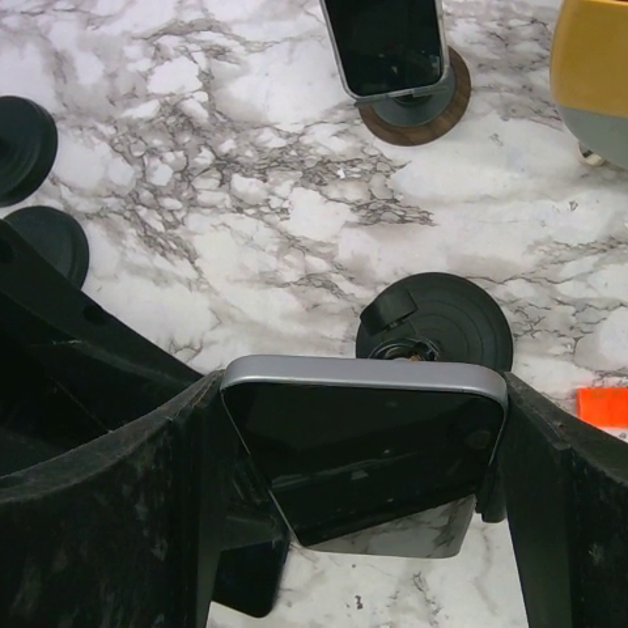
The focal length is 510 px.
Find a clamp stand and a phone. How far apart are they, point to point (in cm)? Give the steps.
Clamp stand: pixel (406, 121), depth ≈ 41.0 cm
Phone: pixel (389, 42), depth ≈ 33.6 cm
Offset across the image ≈ 2.8 cm
Depth offset = 41.0 − 33.6 = 7.4 cm
Total distance = √(offset across the image² + depth offset²) = √(2.8² + 7.4²) = 7.9 cm
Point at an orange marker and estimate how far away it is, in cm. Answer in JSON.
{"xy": [622, 406], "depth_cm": 33.6}
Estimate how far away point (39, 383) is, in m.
0.172
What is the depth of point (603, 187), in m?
0.378
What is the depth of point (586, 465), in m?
0.080
